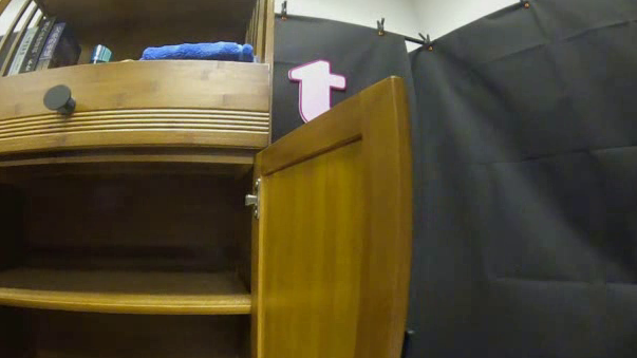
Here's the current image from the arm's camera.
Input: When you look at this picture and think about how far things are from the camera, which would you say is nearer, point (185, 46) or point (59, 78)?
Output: Point (59, 78).
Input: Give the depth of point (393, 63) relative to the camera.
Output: Approximately 1282 mm.
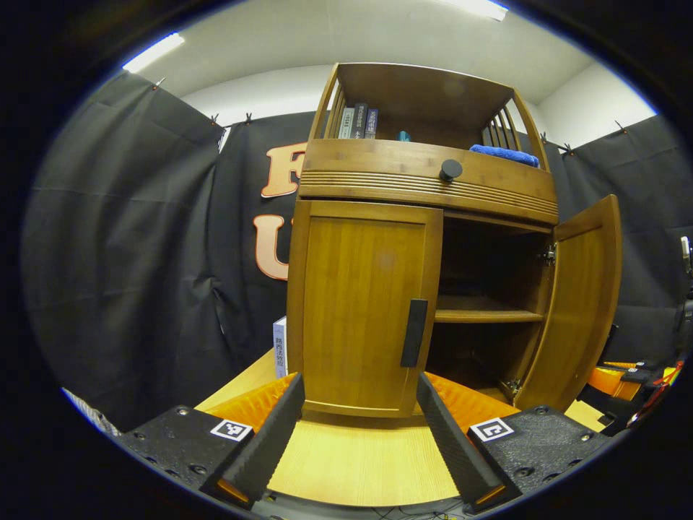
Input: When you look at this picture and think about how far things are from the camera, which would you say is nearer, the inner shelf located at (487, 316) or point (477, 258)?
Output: The inner shelf located at (487, 316).
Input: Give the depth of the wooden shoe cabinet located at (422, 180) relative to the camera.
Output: Approximately 398 mm.
